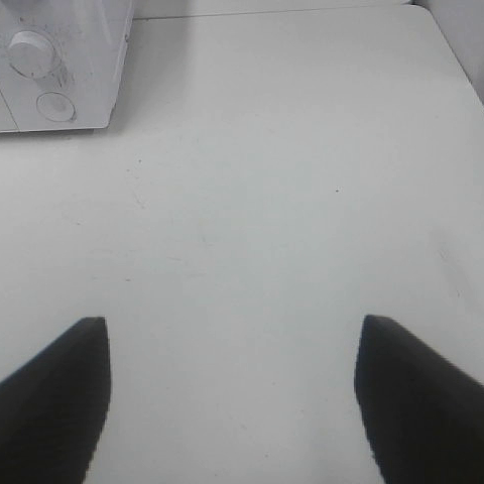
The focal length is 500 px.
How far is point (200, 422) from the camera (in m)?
0.348
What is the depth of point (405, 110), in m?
0.550
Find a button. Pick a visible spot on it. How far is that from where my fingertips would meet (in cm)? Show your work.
Where the fingertips would meet: at (231, 354), depth: about 12.0 cm
Button: at (54, 106), depth: about 50.0 cm
Forward = object depth - fingertip depth = 50.0 - 12.0 = 38.0 cm
Right of the fingertips: about -17.4 cm
Down from the fingertips: about -14.6 cm
Distance = sqrt(forward^2 + right^2 + down^2) = sqrt(38.0^2 + (-17.4)^2 + (-14.6)^2) = 44.3 cm
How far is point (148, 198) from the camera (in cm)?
48.2
